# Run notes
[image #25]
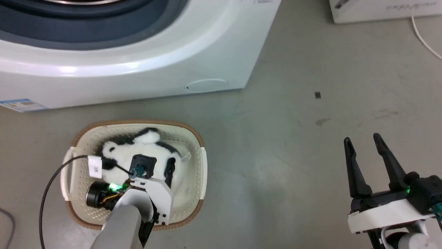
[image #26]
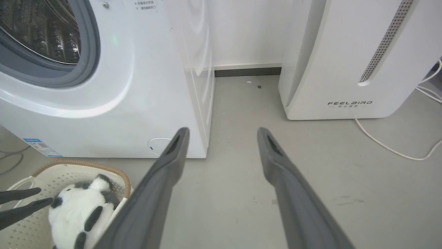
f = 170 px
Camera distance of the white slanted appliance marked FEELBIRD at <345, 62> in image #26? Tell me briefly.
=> The depth is 44.7 centimetres.
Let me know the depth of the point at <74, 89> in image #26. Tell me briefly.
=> 38.6 centimetres, roughly.
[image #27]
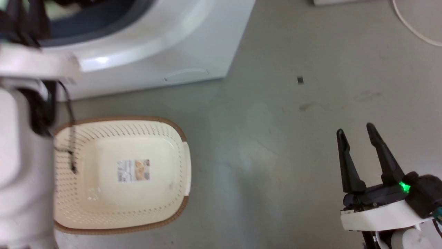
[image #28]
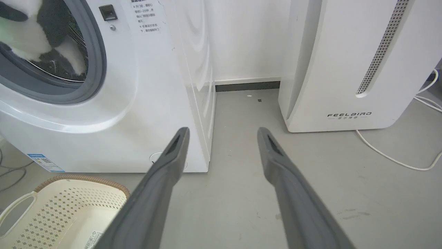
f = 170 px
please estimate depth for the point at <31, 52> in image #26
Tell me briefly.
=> The point at <31, 52> in image #26 sits about 40.8 centimetres away.
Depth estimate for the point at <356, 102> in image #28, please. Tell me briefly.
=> I'd say 53.1 centimetres.
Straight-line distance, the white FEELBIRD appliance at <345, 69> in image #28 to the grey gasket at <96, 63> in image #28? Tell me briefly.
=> Approximately 58.9 centimetres.
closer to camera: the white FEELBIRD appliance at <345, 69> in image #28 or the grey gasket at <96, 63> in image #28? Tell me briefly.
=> Going with the grey gasket.
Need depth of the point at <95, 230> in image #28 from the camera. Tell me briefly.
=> Roughly 46.7 centimetres from the viewpoint.
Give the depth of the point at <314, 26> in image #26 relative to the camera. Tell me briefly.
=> Depth: 42.7 centimetres.
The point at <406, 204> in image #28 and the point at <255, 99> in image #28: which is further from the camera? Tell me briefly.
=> The point at <255, 99> in image #28 is further.
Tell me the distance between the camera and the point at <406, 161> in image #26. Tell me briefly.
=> I'd say 50.7 centimetres.
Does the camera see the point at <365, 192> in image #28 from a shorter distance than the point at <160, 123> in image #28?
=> No
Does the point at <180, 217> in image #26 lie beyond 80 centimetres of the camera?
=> No
